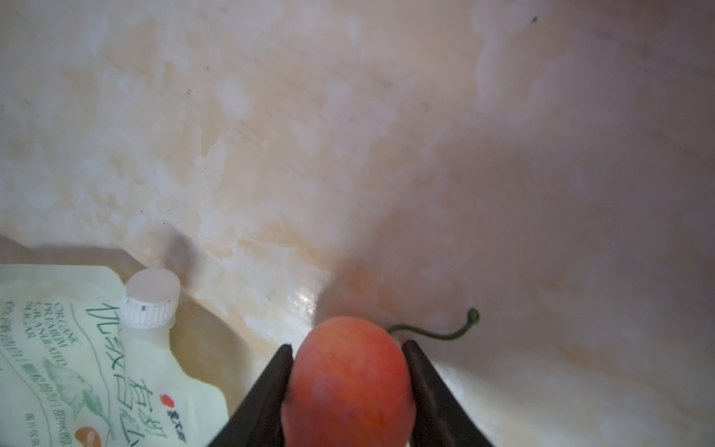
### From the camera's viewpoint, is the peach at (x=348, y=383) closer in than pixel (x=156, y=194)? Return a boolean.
True

